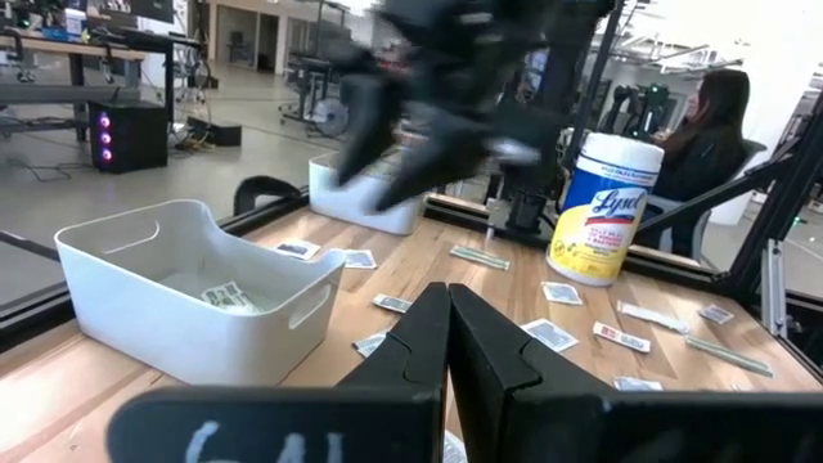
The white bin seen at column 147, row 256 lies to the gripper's left.
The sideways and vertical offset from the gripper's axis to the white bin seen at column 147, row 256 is 10.4 inches to the left and 3.7 inches down.
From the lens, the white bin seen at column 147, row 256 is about 15.3 inches away.
